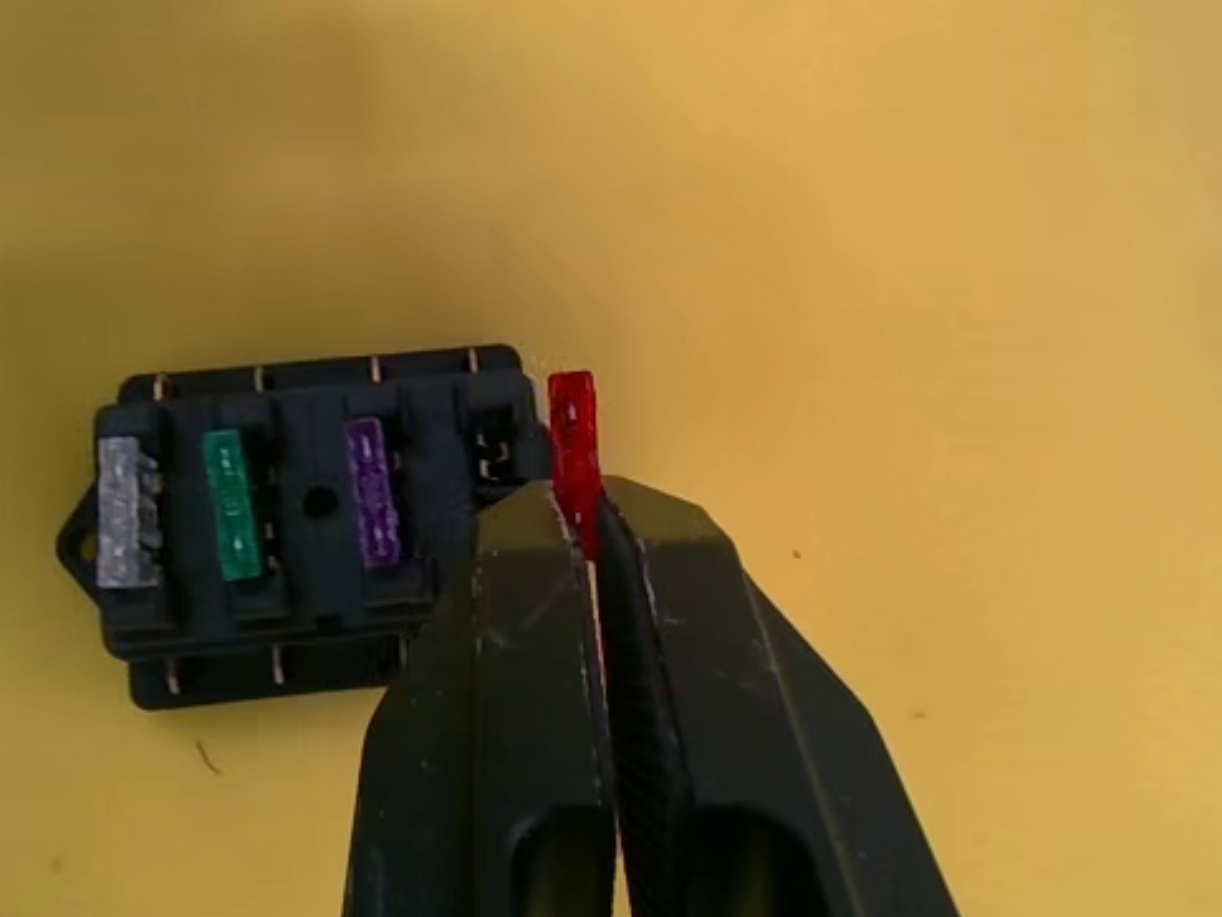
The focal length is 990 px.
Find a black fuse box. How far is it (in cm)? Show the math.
Location: (268, 536)
Edge pixels: (292, 365), (319, 687)
Apparent size = √((319 - 292)² + (687 - 365)²) = 323 px
True size ≈ 5.0 cm
Depth = focal length × true size / apparent size = 990 × 5.0 / 323 = 15.3 cm
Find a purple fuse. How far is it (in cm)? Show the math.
Location: (364, 435)
Edge pixels: (364, 417), (383, 568)
Apparent size = √((383 - 364)² + (568 - 417)²) = 152 px
True size ≈ 2.2 cm
Depth = focal length × true size / apparent size = 990 × 2.2 / 152 = 14.3 cm
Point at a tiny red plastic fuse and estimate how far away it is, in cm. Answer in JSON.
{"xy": [576, 473], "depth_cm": 10.3}
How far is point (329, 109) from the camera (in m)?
0.176
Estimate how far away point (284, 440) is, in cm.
14.6
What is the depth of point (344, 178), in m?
0.174
